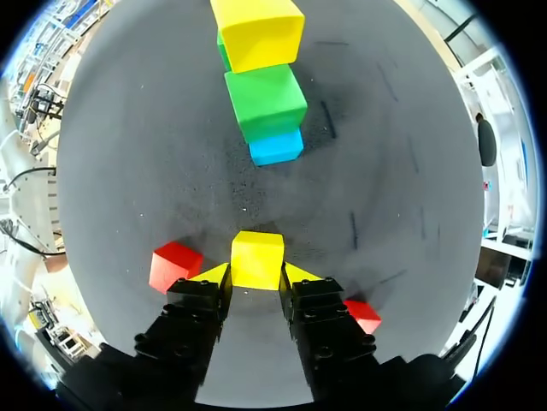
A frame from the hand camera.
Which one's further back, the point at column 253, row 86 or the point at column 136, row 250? the point at column 136, row 250
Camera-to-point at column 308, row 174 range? 12.5cm
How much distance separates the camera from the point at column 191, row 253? 12.5cm
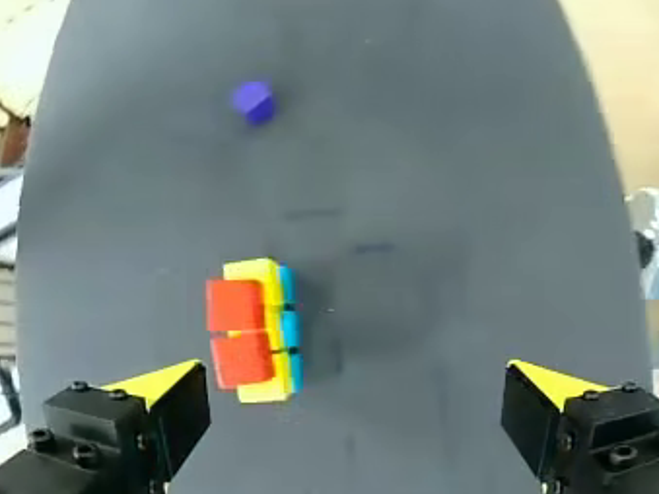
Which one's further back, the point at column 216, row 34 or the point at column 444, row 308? the point at column 216, row 34
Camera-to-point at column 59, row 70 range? 43.5cm
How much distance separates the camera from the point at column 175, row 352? 35.6cm
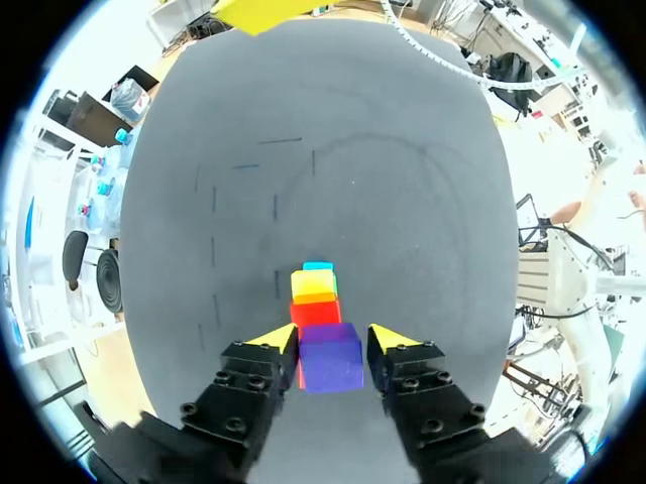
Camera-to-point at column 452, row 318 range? 24.9cm
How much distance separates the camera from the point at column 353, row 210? 24.7cm
